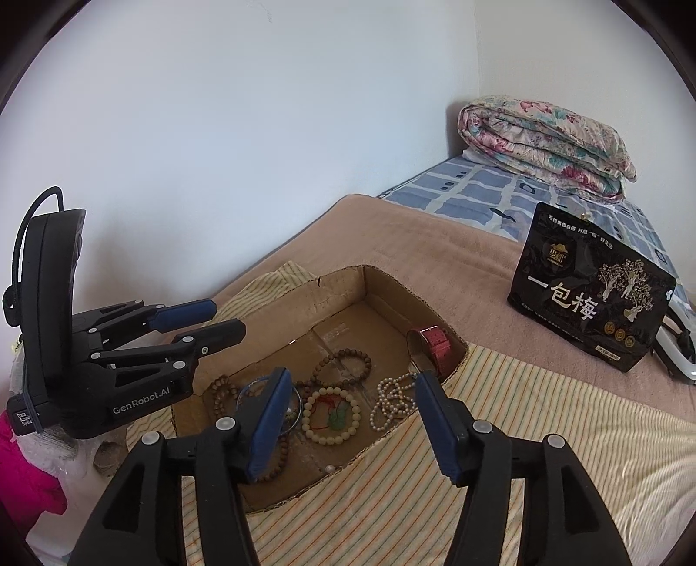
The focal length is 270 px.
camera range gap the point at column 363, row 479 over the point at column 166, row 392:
10.3 centimeters
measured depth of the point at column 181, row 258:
35.0 centimeters
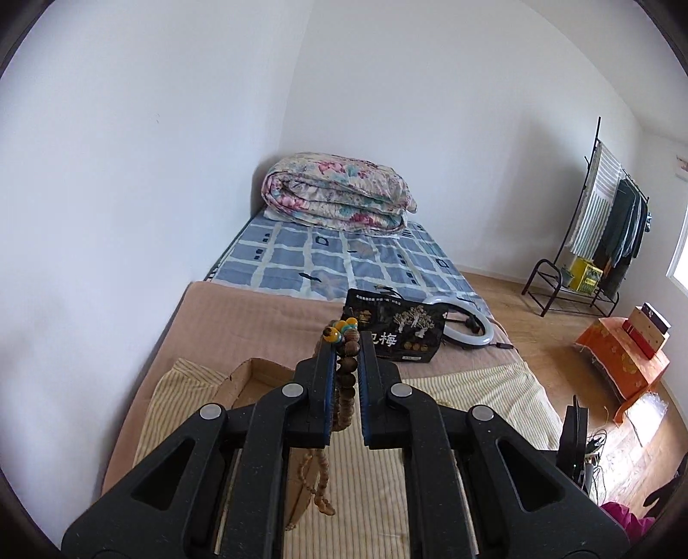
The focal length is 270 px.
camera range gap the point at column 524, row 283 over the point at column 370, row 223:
85.1 centimeters
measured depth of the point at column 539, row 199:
174.6 centimeters
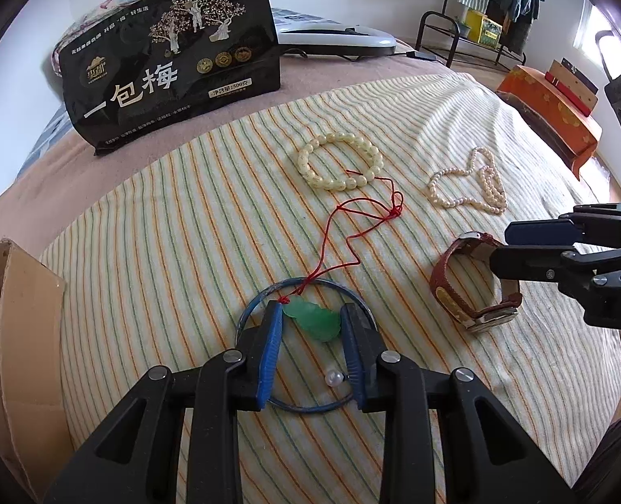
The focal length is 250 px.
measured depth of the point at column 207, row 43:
16.3 centimeters
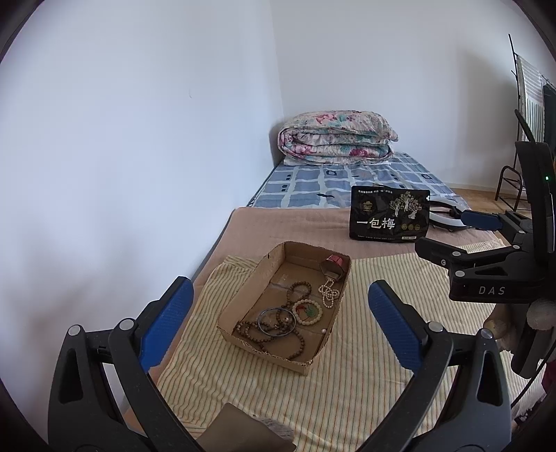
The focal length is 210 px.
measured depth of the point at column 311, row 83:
144.2 centimeters
